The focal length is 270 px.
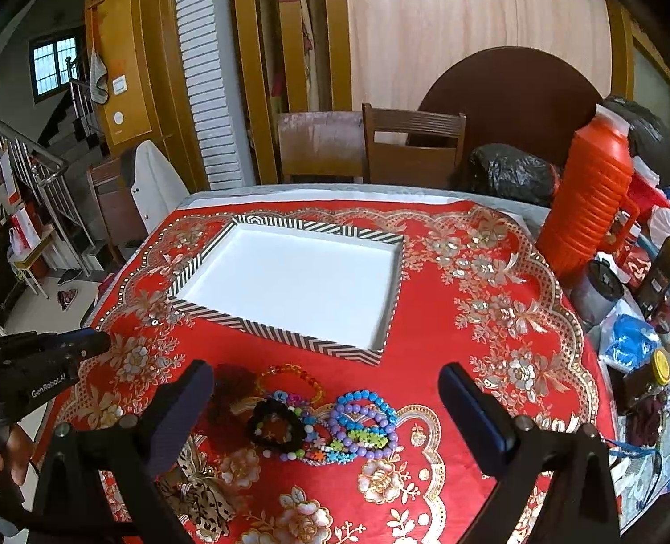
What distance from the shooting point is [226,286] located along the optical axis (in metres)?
0.42

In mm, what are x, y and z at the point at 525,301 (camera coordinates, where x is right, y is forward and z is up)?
(323, 377, -45)

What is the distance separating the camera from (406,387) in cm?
29.0

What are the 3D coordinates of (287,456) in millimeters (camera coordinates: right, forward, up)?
(-46, 223, -183)

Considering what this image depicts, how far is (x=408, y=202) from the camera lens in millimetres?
609

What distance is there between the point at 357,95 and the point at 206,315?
1.07 m

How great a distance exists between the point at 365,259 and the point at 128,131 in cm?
128.0

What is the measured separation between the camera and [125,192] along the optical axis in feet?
2.81

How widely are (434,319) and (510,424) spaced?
311 mm

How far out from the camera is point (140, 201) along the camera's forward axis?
87.5cm

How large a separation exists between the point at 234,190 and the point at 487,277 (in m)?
0.65

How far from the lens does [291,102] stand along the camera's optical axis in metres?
0.93

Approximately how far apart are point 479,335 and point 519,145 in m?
0.99

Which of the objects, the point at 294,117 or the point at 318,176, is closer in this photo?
the point at 294,117

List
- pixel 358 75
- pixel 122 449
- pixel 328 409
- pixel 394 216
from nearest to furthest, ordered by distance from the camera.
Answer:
pixel 122 449 < pixel 328 409 < pixel 394 216 < pixel 358 75

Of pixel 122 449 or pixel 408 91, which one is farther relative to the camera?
pixel 408 91

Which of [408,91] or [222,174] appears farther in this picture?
[222,174]

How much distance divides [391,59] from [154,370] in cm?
126.4

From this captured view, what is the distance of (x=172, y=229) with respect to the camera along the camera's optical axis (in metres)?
0.57

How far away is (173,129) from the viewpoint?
94.9cm

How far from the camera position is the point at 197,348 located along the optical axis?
1.091ft

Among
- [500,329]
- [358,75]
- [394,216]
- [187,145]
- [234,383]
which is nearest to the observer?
[234,383]

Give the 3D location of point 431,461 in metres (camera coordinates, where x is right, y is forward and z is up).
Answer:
(0.103, 0.221, -0.196)
